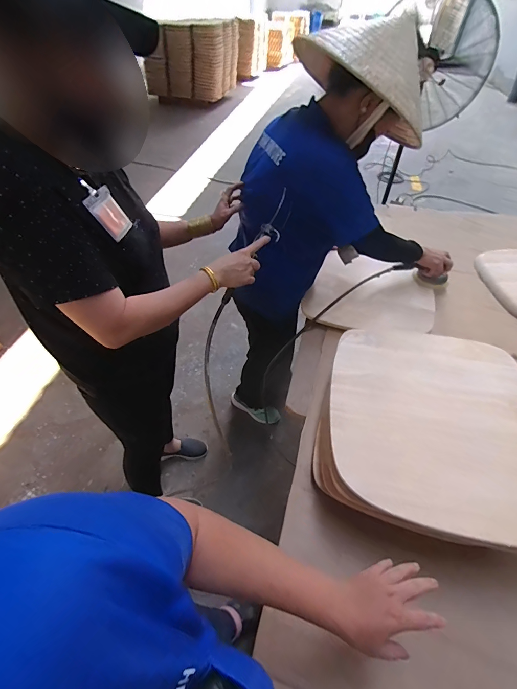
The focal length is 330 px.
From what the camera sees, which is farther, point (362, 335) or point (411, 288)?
point (411, 288)

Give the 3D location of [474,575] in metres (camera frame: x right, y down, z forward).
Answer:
(0.394, 0.423, 0.609)

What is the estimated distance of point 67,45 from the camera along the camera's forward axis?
1.791 ft

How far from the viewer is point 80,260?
55.6 cm

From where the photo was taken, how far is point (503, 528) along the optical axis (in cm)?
53.4

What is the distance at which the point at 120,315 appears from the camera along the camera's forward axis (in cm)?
60.5

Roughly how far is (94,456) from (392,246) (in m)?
1.528

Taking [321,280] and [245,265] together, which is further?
[321,280]

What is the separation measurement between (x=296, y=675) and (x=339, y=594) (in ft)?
0.740

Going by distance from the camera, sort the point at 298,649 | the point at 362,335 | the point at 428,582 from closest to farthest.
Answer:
the point at 428,582 → the point at 298,649 → the point at 362,335

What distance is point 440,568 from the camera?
63.2cm

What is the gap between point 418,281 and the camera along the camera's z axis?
112.8 cm

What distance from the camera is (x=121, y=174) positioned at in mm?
780

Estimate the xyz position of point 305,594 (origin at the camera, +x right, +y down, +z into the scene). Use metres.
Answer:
(0.057, 0.303, 0.402)

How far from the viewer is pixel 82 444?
163.9 centimetres

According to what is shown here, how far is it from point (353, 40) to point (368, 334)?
62.8 cm

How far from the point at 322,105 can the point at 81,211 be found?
67.3cm

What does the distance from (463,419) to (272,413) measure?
1039 millimetres

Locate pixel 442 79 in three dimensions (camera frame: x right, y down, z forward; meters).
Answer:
(1.088, -1.563, 1.983)

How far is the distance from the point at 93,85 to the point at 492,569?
114.8 centimetres

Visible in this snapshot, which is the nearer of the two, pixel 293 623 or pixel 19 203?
pixel 19 203

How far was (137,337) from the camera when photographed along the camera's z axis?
65.1 cm

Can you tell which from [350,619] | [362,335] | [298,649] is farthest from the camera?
[362,335]
